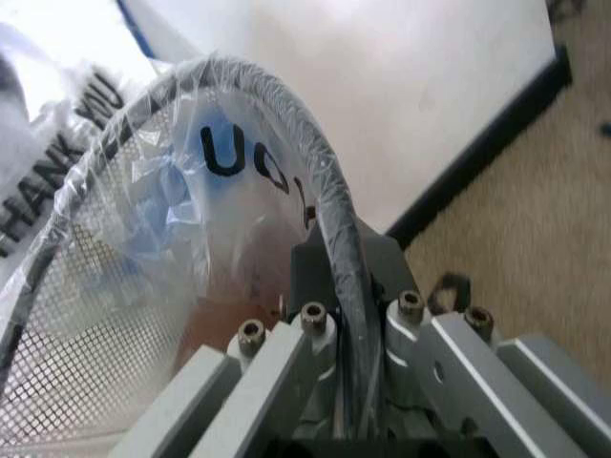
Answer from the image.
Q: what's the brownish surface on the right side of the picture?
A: Carpeted floor
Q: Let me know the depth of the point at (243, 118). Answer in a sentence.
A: Its depth is about 142 mm.
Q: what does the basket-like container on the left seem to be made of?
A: Metal mesh
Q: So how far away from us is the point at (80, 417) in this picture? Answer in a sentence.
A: The point at (80, 417) sits about 188 mm away.
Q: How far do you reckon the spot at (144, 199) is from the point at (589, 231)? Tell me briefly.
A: Straight line: 500 mm.
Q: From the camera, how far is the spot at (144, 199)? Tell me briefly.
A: Depth: 187 mm.
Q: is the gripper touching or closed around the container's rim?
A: Yes, the gripper's jaws are on either side of the rim.
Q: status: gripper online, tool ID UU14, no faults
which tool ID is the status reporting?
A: The status reports tool ID UU14.
